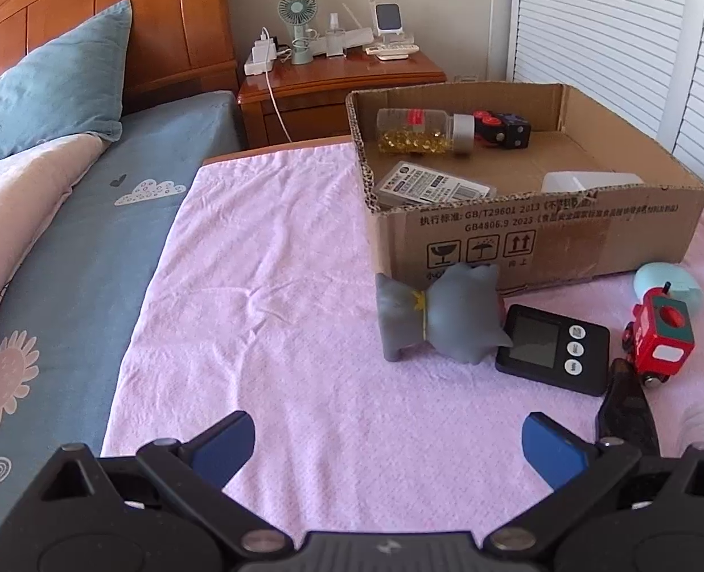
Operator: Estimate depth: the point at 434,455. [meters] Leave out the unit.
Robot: 0.201
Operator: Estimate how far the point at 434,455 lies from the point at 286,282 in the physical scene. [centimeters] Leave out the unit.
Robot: 16.1
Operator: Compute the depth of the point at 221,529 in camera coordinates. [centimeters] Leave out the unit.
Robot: 6.1
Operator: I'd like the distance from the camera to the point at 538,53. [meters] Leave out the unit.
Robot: 1.010
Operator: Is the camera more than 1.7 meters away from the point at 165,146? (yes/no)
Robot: No
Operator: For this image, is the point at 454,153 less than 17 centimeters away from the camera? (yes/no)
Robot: No
